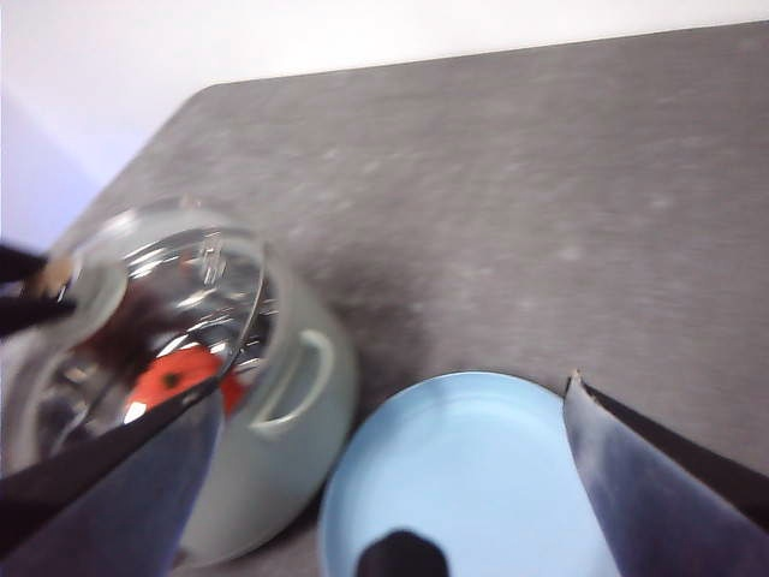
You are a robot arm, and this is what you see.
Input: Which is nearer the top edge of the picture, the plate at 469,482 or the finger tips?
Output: The finger tips.
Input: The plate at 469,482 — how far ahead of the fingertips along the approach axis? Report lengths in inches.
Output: 7.4 in.
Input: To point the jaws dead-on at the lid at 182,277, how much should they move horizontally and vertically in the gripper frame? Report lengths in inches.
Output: 6.9 in left / 3.3 in down.
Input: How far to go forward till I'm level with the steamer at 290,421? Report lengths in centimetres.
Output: 15.4 cm.
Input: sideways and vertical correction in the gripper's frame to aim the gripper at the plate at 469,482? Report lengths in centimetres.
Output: 5.3 cm right / 19.2 cm down.
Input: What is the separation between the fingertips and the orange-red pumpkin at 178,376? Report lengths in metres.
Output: 0.315 m.
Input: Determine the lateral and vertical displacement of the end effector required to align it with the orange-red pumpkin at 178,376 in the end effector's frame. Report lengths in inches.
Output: 6.3 in left / 5.3 in down.
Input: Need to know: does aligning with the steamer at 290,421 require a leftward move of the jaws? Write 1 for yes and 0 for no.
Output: 1
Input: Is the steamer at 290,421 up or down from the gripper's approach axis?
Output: Down.
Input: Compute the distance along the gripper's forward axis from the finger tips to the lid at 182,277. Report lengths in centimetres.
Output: 30.8 cm.
